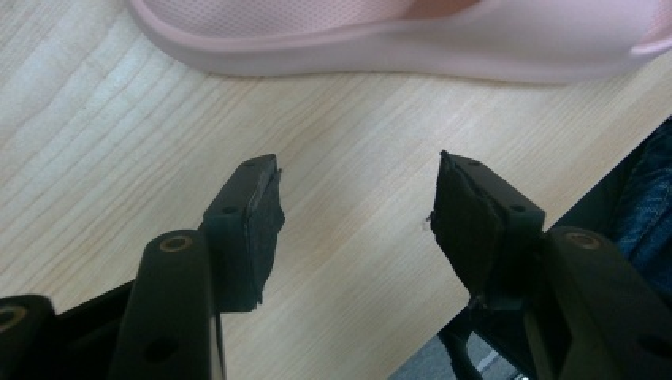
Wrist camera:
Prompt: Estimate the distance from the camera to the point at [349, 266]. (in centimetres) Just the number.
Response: 19.5

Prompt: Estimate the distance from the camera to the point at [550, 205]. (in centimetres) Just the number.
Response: 19.9

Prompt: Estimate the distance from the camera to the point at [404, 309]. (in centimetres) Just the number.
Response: 20.3

